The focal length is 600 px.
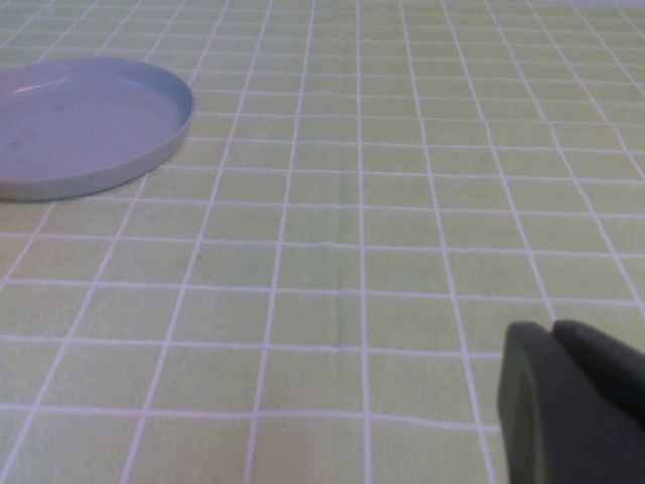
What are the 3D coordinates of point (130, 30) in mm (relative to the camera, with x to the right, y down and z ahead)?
(-183, -218, 611)

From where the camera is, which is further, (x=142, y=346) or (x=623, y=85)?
(x=623, y=85)

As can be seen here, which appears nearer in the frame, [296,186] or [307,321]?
[307,321]

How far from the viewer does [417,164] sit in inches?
17.16

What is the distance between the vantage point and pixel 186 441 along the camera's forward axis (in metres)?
0.255

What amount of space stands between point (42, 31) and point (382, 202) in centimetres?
41.4

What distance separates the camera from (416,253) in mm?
359

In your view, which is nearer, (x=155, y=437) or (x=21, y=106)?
(x=155, y=437)

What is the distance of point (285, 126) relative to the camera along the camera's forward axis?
0.471 metres

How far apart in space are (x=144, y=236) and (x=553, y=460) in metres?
0.314

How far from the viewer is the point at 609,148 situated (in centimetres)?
46.7

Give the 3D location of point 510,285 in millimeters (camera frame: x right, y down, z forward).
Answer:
(110, 21, 341)

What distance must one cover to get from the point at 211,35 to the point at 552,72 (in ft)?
1.088

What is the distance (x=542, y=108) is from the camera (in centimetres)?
51.6

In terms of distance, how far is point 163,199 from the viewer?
1.275 ft

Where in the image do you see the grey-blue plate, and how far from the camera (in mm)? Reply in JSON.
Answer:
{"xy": [82, 125], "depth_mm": 462}

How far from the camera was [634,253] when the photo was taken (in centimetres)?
36.9

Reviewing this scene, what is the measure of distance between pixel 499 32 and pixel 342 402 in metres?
0.515
